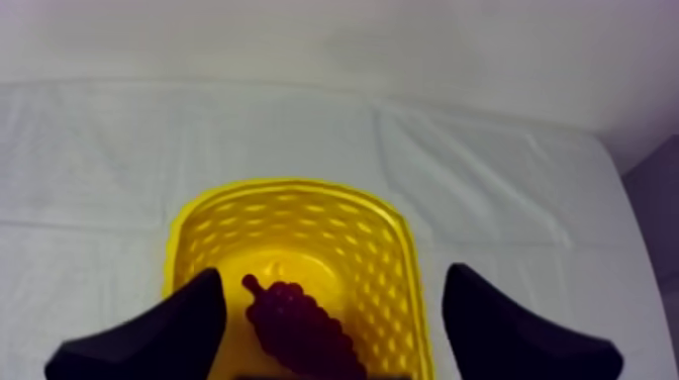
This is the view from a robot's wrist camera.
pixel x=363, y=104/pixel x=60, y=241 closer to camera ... pixel x=60, y=241
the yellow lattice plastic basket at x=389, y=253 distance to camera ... 305 mm
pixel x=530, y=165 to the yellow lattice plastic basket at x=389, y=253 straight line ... 315 mm
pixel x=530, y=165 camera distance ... 511 mm
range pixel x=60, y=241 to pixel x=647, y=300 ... 752 mm
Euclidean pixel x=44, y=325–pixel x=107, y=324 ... 69 mm
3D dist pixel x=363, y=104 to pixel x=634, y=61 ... 437 mm
